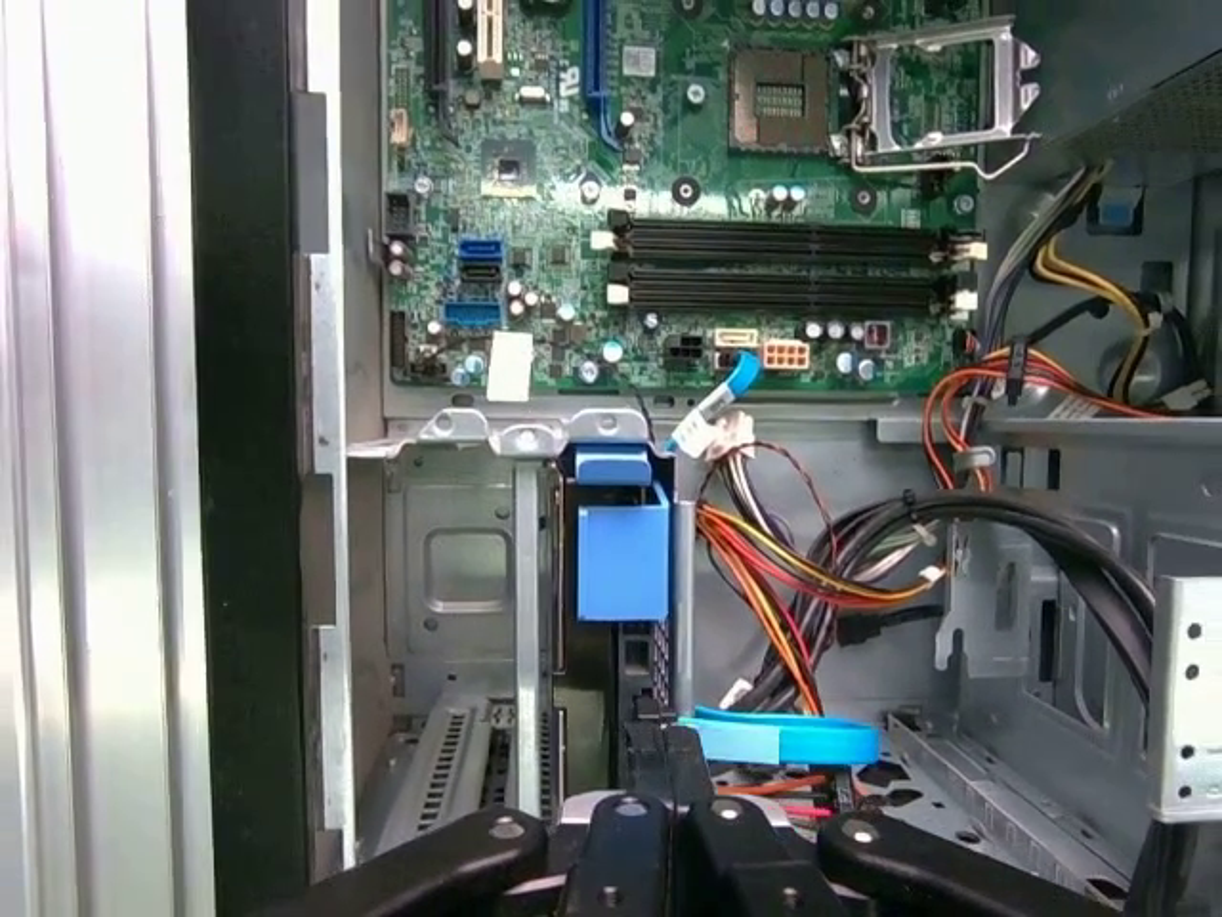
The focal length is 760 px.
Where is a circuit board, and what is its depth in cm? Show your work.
Location: (531, 142)
Opposite edges: (386, 196), (974, 196)
Apparent span = 974 - 386 = 588 px
Real span ~ 24.4 cm
Depth = focal length * real span / apparent span = 760 * 24.4 / 588 = 31.5 cm
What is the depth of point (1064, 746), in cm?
26.9
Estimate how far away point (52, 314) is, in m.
0.306
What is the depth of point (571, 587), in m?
0.176
